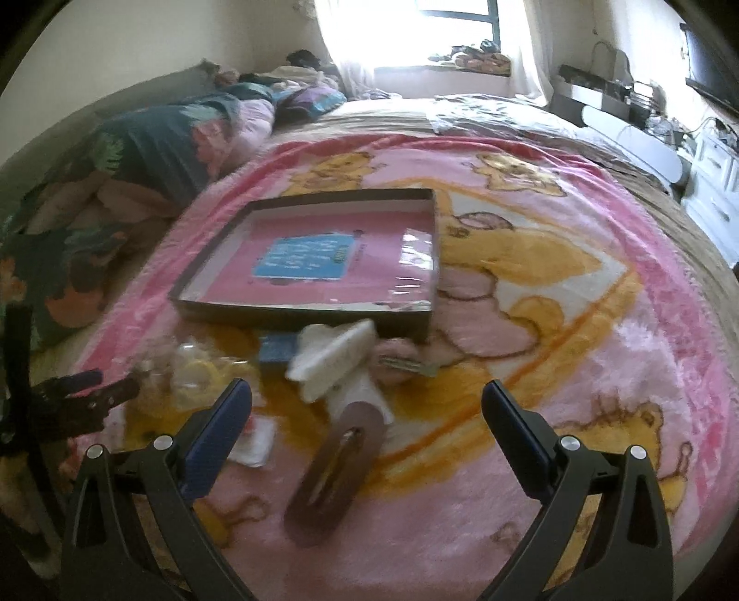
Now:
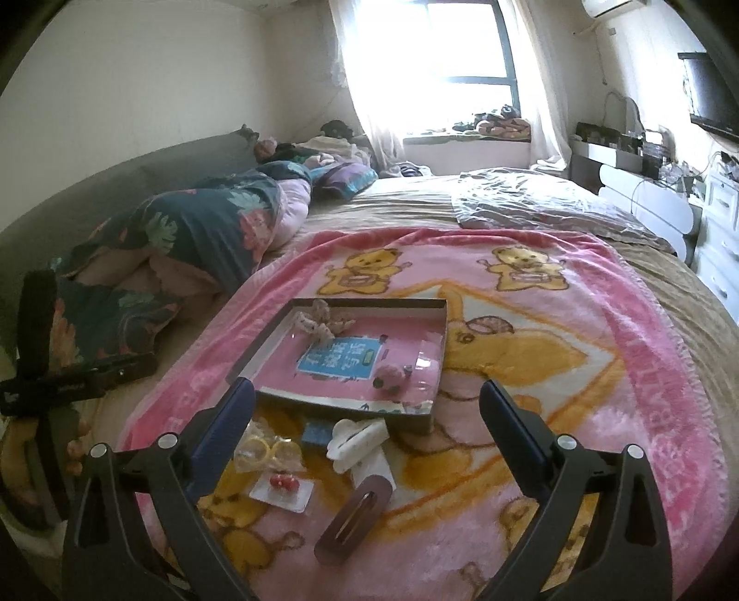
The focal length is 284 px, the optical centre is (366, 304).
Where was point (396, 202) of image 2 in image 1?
[366, 118]
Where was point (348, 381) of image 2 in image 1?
[316, 283]
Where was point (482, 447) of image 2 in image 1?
[501, 358]
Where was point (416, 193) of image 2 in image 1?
[388, 111]
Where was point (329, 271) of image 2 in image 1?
[293, 176]
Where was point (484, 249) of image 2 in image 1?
[468, 154]
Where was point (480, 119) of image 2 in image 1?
[457, 50]
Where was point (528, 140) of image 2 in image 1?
[507, 75]
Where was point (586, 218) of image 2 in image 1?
[575, 142]
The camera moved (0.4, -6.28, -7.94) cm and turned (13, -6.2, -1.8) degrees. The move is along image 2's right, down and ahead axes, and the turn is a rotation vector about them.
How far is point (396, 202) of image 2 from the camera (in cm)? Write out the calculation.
Match in image 1: (366, 118)
Lens distortion: too large to triangulate
Depth by eye ≈ 116.2 cm
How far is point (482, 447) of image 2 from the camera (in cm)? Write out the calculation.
Match in image 1: (501, 358)
Lens distortion: too large to triangulate
Depth by eye ≈ 26.6 cm
